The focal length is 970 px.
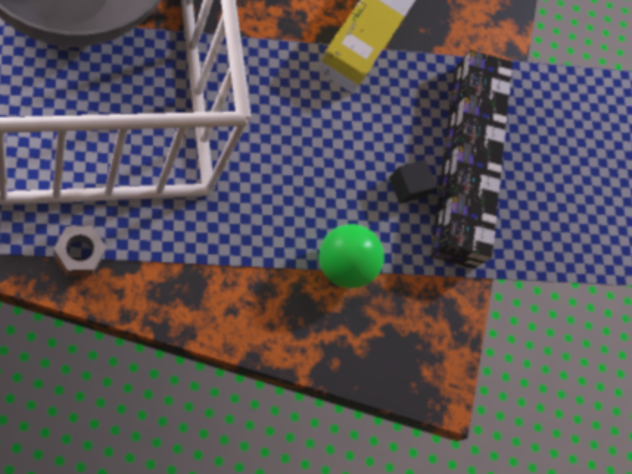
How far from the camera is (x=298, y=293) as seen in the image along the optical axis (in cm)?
87.9

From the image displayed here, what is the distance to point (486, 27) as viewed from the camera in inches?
40.47

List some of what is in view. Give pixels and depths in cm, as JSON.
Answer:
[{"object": "box", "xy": [385, 3], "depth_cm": 95.2}, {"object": "ball", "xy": [351, 256], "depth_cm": 84.3}, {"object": "nut", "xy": [84, 237], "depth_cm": 82.3}]

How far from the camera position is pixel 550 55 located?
206.8cm

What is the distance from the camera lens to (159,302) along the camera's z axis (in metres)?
0.840

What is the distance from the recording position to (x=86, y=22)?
895 millimetres

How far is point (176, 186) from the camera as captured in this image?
0.863m

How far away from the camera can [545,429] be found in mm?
1803
